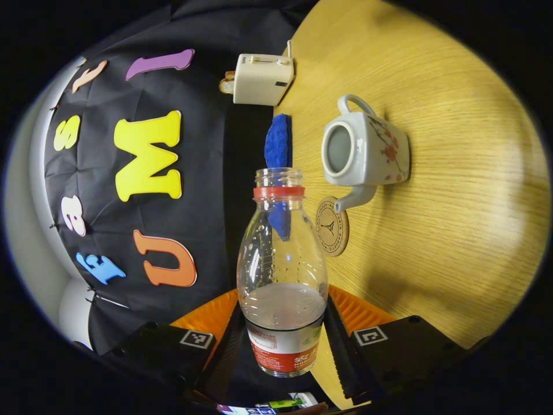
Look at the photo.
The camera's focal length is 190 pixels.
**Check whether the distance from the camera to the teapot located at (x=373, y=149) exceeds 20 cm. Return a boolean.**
false

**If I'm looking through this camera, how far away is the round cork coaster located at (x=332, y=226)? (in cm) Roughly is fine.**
24 cm

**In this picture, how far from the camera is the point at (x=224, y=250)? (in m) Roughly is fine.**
0.65 m

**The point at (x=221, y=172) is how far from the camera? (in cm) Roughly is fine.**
57 cm

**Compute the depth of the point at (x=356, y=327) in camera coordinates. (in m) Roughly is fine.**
0.07 m

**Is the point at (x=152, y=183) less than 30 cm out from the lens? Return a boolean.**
false

